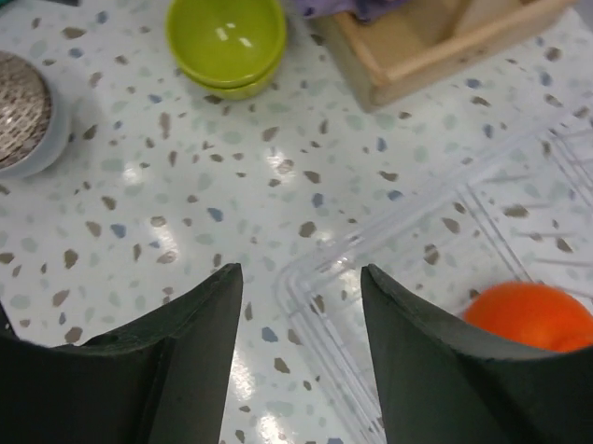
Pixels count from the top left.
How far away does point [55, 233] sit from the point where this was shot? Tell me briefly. Estimated at 386 mm.
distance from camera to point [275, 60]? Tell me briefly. The camera is 351 mm from point [275, 60].
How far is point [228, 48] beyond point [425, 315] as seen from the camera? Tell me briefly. That's about 307 mm.
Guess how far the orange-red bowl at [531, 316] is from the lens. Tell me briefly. The depth is 287 mm.
